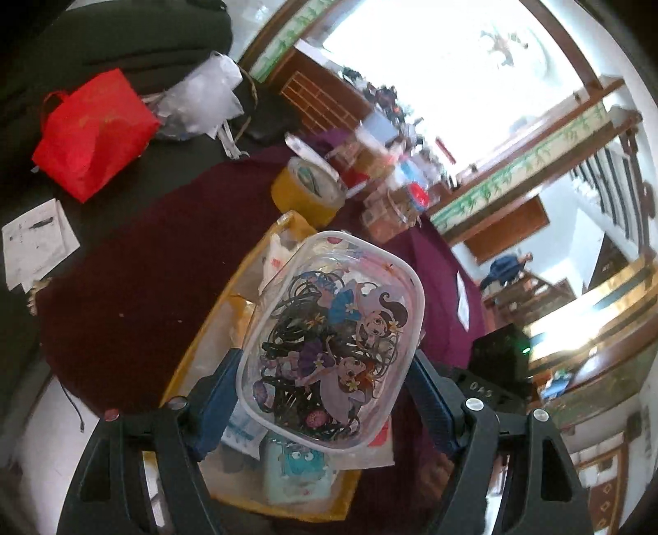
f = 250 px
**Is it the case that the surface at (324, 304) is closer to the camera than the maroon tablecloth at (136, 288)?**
Yes.

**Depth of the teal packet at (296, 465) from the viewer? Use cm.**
15.9 cm.

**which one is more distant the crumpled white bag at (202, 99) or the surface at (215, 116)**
The surface at (215, 116).

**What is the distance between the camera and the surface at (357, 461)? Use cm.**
19.1 cm.

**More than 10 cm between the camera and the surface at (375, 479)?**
Yes.

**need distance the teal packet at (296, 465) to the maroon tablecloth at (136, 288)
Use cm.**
20.0 cm.

